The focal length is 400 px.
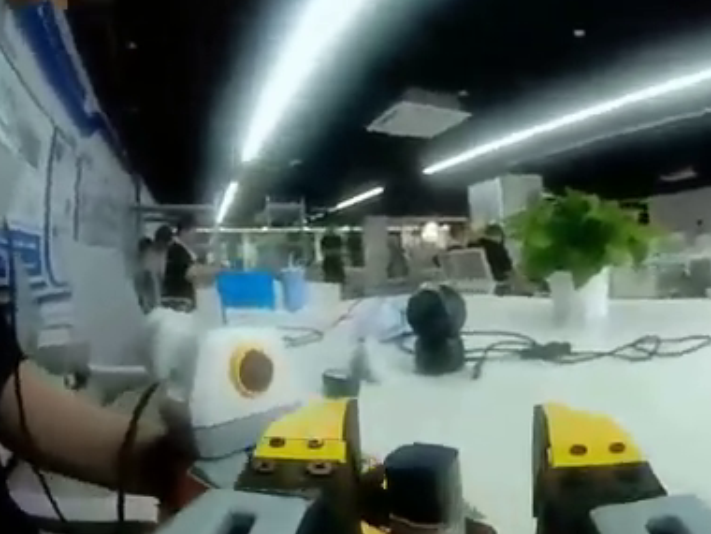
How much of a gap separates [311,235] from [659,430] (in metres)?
5.466

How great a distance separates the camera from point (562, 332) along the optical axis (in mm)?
753

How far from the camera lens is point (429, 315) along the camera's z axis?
0.597m

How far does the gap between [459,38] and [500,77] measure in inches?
29.87

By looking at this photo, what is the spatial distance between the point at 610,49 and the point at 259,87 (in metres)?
3.232

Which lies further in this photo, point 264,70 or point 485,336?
point 264,70

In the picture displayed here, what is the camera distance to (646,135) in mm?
3700

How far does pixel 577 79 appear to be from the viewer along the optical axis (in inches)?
118.82

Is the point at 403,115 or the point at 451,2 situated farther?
the point at 403,115

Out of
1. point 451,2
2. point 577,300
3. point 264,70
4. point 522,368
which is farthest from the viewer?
point 264,70

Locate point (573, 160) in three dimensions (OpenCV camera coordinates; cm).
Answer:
(292.5, -143.6, 466.6)

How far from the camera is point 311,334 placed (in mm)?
1018

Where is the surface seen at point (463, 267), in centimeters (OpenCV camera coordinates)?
(95.7, 0.6, 346.4)

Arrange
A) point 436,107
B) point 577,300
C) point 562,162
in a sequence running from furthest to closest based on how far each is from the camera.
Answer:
point 562,162, point 436,107, point 577,300

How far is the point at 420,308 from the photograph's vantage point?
1.990 feet

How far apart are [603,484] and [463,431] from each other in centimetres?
34.7

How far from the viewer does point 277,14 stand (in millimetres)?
2443

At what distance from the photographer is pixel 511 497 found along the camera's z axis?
24.2cm

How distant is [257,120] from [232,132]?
0.458m

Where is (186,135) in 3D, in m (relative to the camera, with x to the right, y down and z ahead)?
(-2.198, -1.506, 4.466)

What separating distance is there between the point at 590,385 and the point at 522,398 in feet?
0.309

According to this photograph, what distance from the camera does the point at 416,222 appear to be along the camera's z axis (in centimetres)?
540.3

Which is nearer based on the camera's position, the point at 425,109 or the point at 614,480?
the point at 614,480
